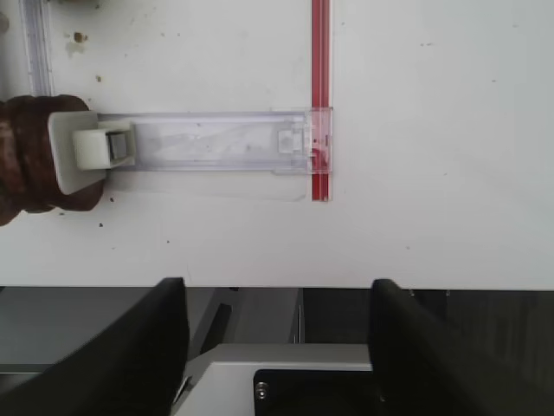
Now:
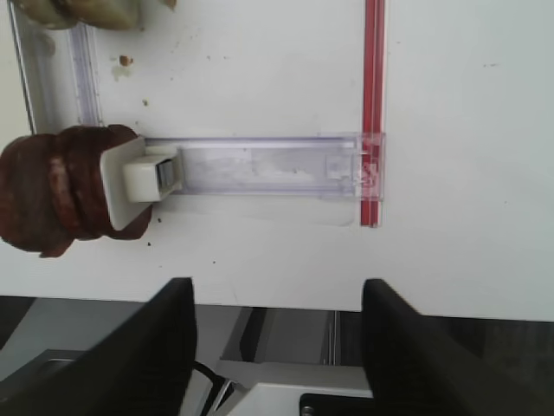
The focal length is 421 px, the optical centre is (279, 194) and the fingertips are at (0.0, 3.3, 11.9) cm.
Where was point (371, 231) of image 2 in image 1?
[323, 206]
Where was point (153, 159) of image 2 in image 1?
[105, 128]
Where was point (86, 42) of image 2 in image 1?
[41, 19]
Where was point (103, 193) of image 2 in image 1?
[51, 156]
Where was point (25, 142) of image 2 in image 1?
out of view
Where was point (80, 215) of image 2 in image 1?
[26, 180]
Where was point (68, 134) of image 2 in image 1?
[17, 101]
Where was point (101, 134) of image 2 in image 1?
[51, 102]
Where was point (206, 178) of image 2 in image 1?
[160, 154]
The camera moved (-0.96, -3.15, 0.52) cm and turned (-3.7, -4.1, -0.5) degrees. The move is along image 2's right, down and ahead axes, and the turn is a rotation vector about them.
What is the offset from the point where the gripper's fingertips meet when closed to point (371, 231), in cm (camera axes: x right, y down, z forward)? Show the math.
In image 1: (323, 206)
Lens distortion: small
Corrected for the turn = (323, 206) rotated by (3.7, 4.1, 0.5) degrees = (354, 179)
Shift in y = 179 - 231 = -52 px
Pixels from centre = 179 - 194 = -15 px
Depth = (focal length · move down - pixels from centre · move ahead) / shift = (421 · (-3.15) - (-15) · 0.52) / (-52) = (-1326.15 - (-7.8)) / (-52) = -1318.35 / (-52) = 25.4 cm
Right of the camera = (x - centre x) · depth / focal length = (371 - 279) · 25.4 / 421 = 5.6 cm
Down from the camera = (y - centre y) · depth / focal length = (231 - 194) · 25.4 / 421 = 2.2 cm
From the fingertips = (right, down, depth) - fingertips = (5.6, 2.2, 25.4) - (0.0, 3.3, 11.9) = (5.6, -1.1, 13.5) cm
Between the fingers? no
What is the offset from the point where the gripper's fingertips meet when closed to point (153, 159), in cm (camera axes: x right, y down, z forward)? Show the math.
In image 1: (105, 128)
Lens distortion: small
Corrected for the turn = (105, 128) rotated by (3.7, 4.1, 0.5) degrees = (138, 101)
Shift in y = 101 - 159 = -58 px
Pixels from centre = 101 - 194 = -93 px
Depth = (focal length · move down - pixels from centre · move ahead) / shift = (421 · (-3.15) - (-93) · 0.52) / (-58) = (-1326.15 - (-48.36)) / (-58) = -1277.79 / (-58) = 22.0 cm
Right of the camera = (x - centre x) · depth / focal length = (153 - 279) · 22.0 / 421 = -6.6 cm
Down from the camera = (y - centre y) · depth / focal length = (159 - 194) · 22.0 / 421 = -1.8 cm
From the fingertips = (right, down, depth) - fingertips = (-6.6, -1.8, 22.0) - (0.0, 3.3, 11.9) = (-6.6, -5.1, 10.1) cm
Between the fingers? no
